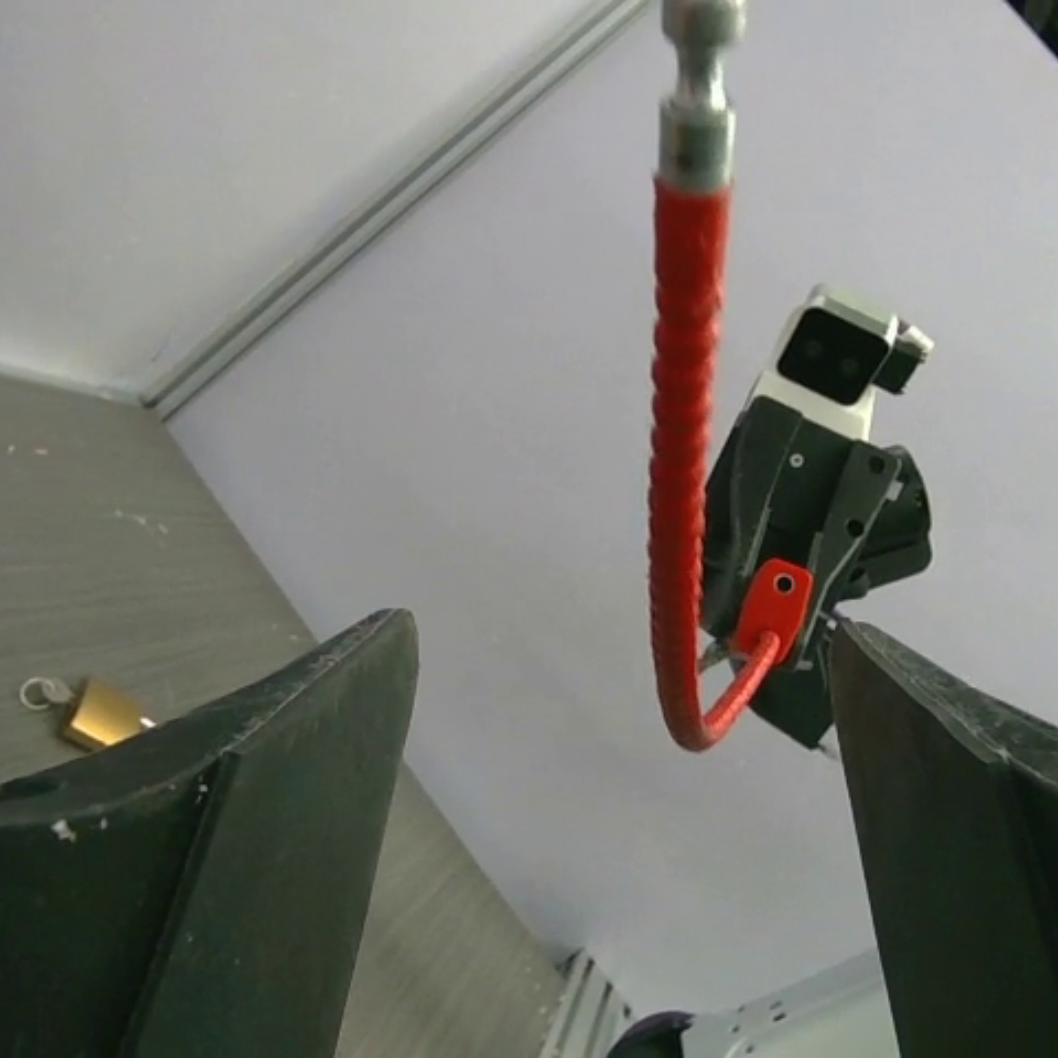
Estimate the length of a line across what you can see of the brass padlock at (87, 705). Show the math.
Real span: about 4.1 cm
Endpoints: (69, 741), (99, 682)
Span in pixels = sqrt((99 - 69)^2 + (741 - 682)^2) = 66 px
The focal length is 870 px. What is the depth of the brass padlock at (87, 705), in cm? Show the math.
Depth = focal length * real span / span in pixels = 870 * 4.1 / 66 = 54.0 cm
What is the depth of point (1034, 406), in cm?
82.8
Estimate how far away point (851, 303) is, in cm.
37.3
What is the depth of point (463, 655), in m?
0.89
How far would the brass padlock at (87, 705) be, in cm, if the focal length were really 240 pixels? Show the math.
Depth = focal length * real span / span in pixels = 240 * 4.1 / 66 = 14.9 cm
